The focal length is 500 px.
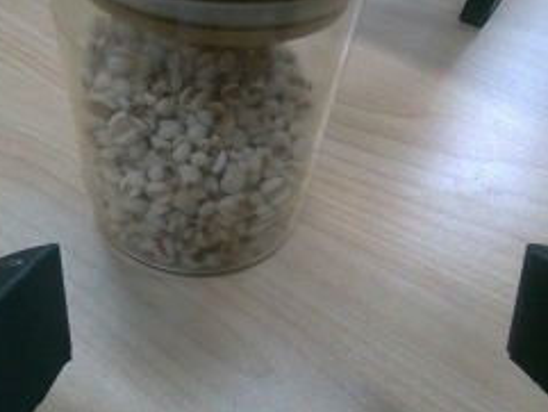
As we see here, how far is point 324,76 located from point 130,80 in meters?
0.048

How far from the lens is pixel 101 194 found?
0.157 metres

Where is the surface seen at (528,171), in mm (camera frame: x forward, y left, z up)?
(236, -118, 16)

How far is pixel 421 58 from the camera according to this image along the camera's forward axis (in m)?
0.296

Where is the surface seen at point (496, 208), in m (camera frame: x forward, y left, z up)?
(0.216, -0.094, -0.001)

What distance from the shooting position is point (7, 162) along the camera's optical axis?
0.643ft

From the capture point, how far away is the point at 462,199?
0.217 meters

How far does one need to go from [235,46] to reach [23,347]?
0.238ft

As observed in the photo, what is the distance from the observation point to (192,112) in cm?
12.0

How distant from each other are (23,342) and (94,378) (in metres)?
0.075

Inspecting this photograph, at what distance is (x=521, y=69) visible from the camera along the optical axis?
30.1 cm

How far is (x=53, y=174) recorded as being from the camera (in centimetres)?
19.5

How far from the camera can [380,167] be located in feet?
0.736

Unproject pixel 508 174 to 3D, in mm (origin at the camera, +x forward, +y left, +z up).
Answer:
(233, -107, 14)

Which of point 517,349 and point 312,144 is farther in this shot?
point 312,144

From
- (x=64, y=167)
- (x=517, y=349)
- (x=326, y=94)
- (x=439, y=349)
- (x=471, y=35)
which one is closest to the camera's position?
(x=517, y=349)

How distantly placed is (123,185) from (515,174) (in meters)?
0.179

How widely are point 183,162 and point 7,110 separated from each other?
0.434ft

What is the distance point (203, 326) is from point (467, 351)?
88mm

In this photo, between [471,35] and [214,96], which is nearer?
[214,96]

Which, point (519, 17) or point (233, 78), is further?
point (519, 17)

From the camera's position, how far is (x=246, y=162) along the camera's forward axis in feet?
0.441

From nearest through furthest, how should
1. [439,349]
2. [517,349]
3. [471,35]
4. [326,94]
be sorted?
[517,349], [326,94], [439,349], [471,35]
